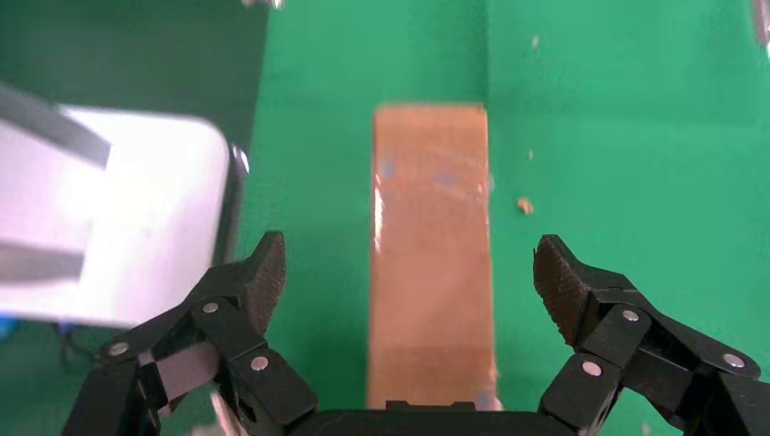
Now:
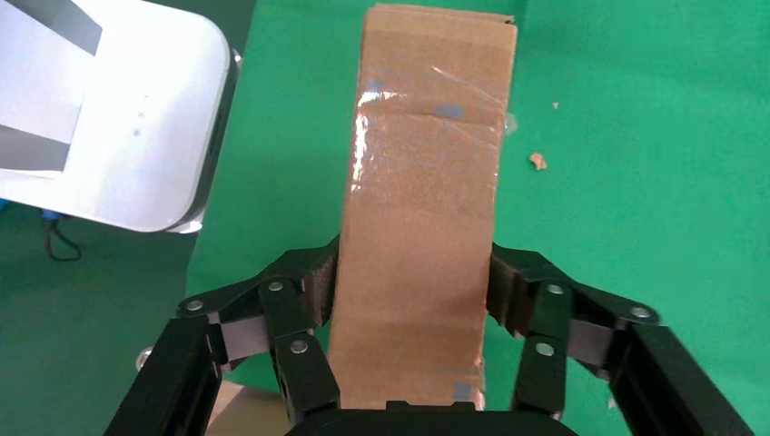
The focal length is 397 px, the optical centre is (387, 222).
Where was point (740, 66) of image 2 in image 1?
[680, 102]
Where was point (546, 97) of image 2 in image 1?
[521, 151]
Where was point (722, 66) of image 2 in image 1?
[665, 104]
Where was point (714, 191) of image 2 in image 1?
[687, 209]
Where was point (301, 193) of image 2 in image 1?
[315, 266]
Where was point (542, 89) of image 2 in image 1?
[516, 144]
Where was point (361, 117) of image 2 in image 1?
[379, 191]
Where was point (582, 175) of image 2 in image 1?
[567, 213]
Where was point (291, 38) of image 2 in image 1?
[290, 132]
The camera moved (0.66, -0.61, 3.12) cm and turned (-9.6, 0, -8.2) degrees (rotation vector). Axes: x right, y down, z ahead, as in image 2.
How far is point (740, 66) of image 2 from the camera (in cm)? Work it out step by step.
Match in image 1: (680, 102)
Lens distortion: small
Without the rotation = (680, 102) rotated by (9.6, 0, 8.2) degrees = (717, 72)
Parallax in x = 717 − 740 = -23 px
Pixels from centre = 717 − 387 = 330 px
Depth = (focal length × move right − pixels from centre × move ahead) ÷ parallax = (397 × 0.66 − 330 × 3.12) ÷ (-23) = (262.02 − 1029.6) ÷ (-23) = -767.58 ÷ (-23) = 33.4 cm
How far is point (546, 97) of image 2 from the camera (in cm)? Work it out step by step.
Match in image 1: (521, 151)
Lens distortion: small
Without the rotation = (521, 151) rotated by (9.6, 0, 8.2) degrees = (541, 101)
Parallax in x = 541 − 546 = -5 px, too small to triangulate
Depth ≈ 35.3 cm
